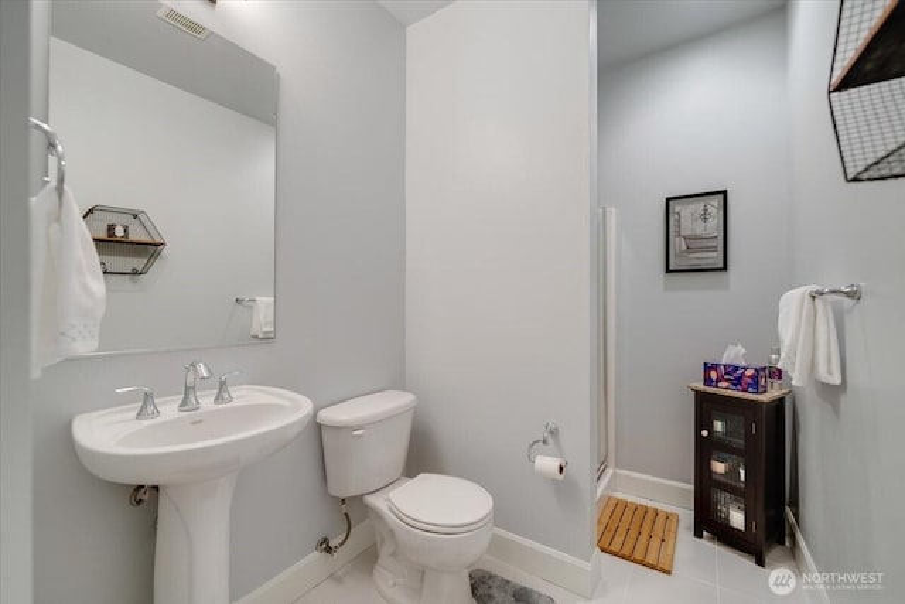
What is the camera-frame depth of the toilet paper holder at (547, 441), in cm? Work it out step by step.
Opposite edges: (546, 422), (567, 465)
Real size across the view ~ 20.7 cm
Size in the image = sqrt((567 - 546)**2 + (465 - 422)**2) = 48 px
Focal length ~ 380 px
Depth = focal length * real size / size in the image = 380 * 20.7 / 48 = 163.9 cm
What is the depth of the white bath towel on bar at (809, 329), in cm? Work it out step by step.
Opposite edges: (799, 286), (809, 384)
Real size across the view ~ 34.6 cm
Size in the image = sqrt((809 - 799)**2 + (384 - 286)**2) = 99 px
Depth = focal length * real size / size in the image = 380 * 34.6 / 99 = 132.8 cm
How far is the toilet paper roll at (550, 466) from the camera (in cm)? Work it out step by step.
Opposite edges: (532, 463), (566, 470)
Real size across the view ~ 13.9 cm
Size in the image = sqrt((566 - 532)**2 + (470 - 463)**2) = 35 px
Depth = focal length * real size / size in the image = 380 * 13.9 / 35 = 150.9 cm
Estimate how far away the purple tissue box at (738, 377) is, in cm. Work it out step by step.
Opposite edges: (702, 374), (767, 381)
Real size across the view ~ 31.3 cm
Size in the image = sqrt((767 - 702)**2 + (381 - 374)**2) = 65 px
Depth = focal length * real size / size in the image = 380 * 31.3 / 65 = 183.0 cm
